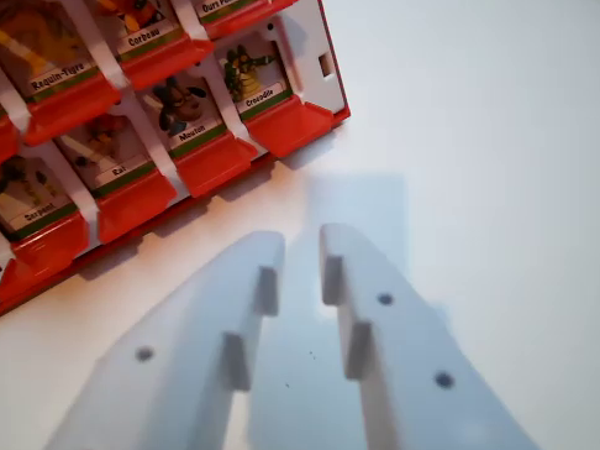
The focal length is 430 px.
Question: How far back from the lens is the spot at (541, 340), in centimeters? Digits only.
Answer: 18.2

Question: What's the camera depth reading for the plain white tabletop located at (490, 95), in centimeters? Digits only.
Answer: 20.4

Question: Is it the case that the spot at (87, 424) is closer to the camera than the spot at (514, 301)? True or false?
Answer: True

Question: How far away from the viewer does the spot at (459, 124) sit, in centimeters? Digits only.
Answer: 20.0

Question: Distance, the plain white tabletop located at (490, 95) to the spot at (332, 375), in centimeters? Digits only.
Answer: 14.6

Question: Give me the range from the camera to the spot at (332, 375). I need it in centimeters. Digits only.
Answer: 17.1

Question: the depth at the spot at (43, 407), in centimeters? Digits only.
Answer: 15.6

